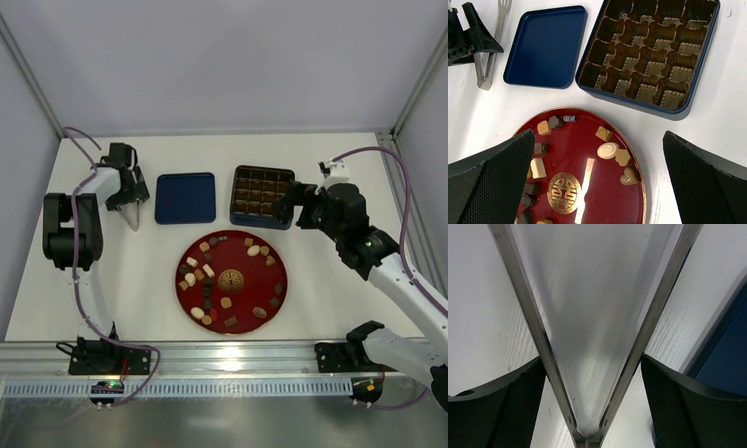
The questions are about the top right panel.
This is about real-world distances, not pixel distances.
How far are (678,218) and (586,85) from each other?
0.820 ft

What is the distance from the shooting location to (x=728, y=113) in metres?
0.30

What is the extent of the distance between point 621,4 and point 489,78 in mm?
359

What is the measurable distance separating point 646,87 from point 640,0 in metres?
0.15

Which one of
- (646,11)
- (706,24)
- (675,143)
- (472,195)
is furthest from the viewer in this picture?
(646,11)

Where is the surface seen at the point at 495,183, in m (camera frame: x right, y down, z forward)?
(-0.046, 0.033, 0.098)

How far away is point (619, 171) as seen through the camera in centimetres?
34.5

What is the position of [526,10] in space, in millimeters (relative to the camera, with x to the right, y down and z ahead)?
(-180, -258, 537)

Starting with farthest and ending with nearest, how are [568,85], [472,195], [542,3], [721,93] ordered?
[542,3]
[568,85]
[721,93]
[472,195]

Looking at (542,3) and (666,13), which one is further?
(542,3)

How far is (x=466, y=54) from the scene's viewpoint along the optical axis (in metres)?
0.45

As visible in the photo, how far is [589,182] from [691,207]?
0.28 metres

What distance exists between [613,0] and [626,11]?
3.0 cm

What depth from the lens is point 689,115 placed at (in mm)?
324

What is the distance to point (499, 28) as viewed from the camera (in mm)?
555

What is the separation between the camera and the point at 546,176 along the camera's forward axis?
0.40 metres

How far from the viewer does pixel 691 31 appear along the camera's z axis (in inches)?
12.55

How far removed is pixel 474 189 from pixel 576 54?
382 millimetres

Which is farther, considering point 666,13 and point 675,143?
point 666,13

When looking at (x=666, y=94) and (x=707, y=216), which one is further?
(x=666, y=94)

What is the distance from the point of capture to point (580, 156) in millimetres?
381

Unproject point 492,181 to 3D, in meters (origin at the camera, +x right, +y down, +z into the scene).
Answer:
(-0.046, 0.031, 0.095)

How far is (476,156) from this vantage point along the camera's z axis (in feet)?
0.32
